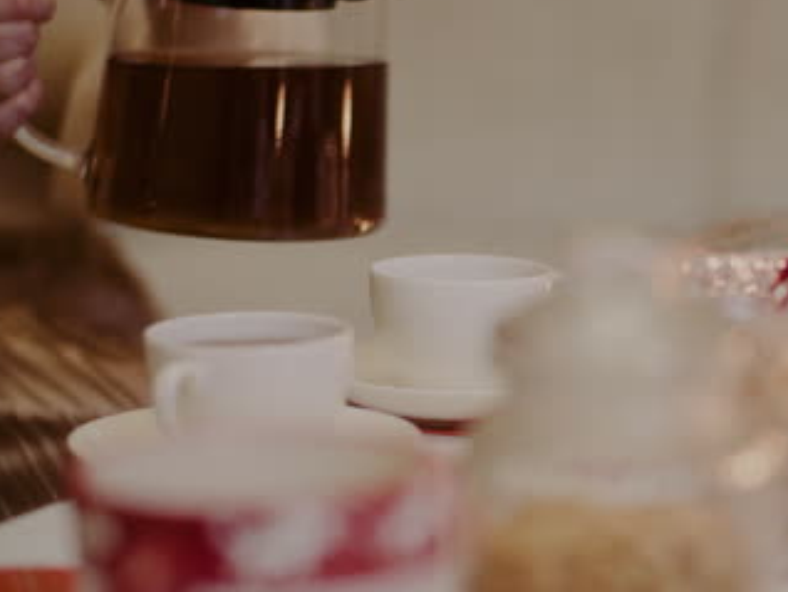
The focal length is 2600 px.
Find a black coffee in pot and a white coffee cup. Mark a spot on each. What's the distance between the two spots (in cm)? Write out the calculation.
Black coffee in pot: at (241, 147), depth ≈ 130.9 cm
White coffee cup: at (249, 370), depth ≈ 100.6 cm
Offset across the image ≈ 11.0 cm
Depth offset = 130.9 − 100.6 = 30.3 cm
Distance = √(offset across the image² + depth offset²) = √(11.0² + 30.3²) = 32.2 cm
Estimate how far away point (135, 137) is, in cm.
131.9
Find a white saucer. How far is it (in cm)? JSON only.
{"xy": [149, 432], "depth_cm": 109.0}
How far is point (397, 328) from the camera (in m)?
1.20
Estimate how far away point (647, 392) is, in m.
0.81
